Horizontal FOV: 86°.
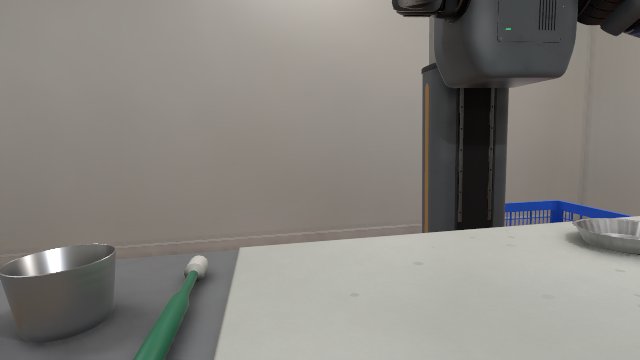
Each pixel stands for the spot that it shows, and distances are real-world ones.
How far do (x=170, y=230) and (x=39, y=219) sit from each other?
871 mm

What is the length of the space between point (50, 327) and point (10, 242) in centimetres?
304.0

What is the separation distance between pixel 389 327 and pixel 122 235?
2.787 m

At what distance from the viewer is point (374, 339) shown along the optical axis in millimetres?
152

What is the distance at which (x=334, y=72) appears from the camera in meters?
2.614

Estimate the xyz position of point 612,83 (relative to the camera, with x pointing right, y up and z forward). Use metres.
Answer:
(2.360, 0.779, 2.769)

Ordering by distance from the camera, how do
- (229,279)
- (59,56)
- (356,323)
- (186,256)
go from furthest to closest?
(59,56) → (186,256) → (229,279) → (356,323)

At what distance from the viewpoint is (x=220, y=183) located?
257.3cm

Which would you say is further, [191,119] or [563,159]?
[563,159]

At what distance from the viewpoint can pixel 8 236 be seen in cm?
238.5

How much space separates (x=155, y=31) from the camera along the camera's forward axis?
238.6cm

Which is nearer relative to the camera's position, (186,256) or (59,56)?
(186,256)

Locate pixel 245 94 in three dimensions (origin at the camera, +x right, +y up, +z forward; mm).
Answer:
(-549, 630, 2529)

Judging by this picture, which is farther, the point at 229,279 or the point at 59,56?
the point at 59,56

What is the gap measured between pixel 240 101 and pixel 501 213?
2.001 meters

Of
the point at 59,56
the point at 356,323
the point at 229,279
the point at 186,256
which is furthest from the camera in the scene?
the point at 59,56

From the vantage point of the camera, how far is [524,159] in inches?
116.36

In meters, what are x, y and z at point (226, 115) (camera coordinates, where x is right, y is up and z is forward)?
(-0.688, 0.474, 2.525)

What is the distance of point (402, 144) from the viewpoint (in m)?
2.765

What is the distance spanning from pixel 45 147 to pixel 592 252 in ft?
9.772

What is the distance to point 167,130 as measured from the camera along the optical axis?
2.472 meters

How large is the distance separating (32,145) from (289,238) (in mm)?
1892

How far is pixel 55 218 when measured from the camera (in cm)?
241.9
